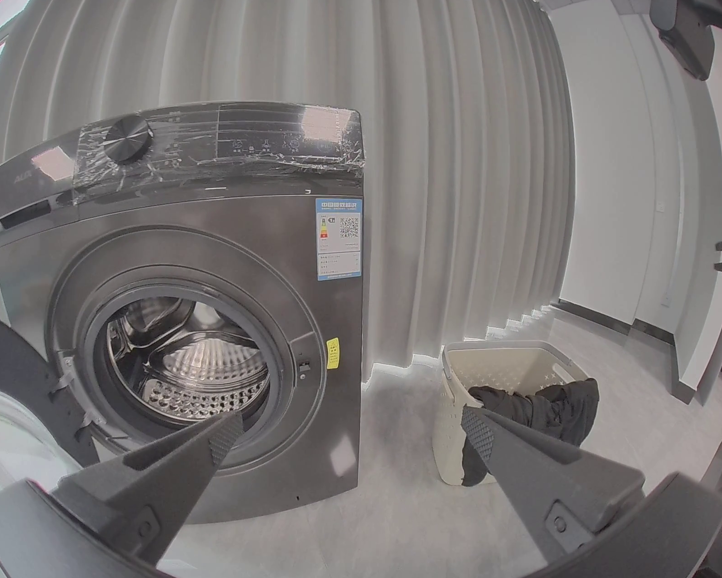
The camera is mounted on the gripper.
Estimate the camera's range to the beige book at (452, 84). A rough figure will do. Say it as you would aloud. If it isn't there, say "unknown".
unknown

Do you see a grey marbled floor anywhere?
yes

Find a blue-and-white label and give the pixel. If it isn't there, say "unknown".
(338, 238)

Point to the yellow sticker. If it isn't there, say "unknown".
(332, 353)

Find the depth of the white pleated curtain at (456, 172). A rough figure will do. Say it as you would aloud. If it isn't there, say "unknown".
eighty-seven centimetres

Hey, which is nearer the camera, pixel (383, 98) or pixel (344, 362)?
pixel (344, 362)

